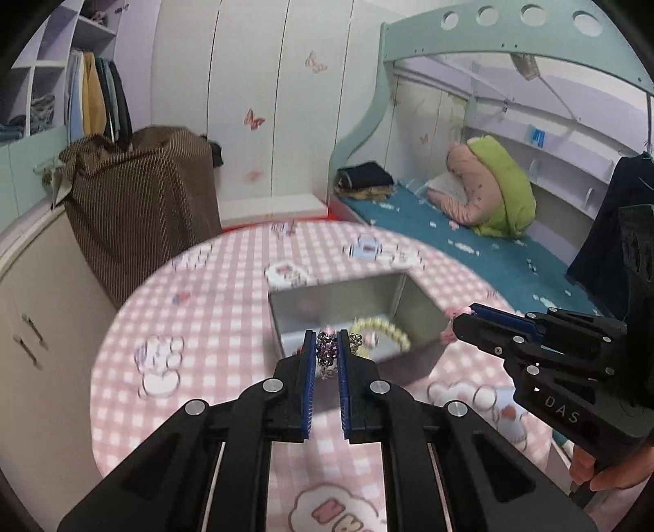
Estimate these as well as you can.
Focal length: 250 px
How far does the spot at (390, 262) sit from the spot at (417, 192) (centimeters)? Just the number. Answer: 144.7
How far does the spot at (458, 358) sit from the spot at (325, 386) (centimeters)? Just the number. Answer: 17.3
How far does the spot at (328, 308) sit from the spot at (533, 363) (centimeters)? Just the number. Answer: 18.8
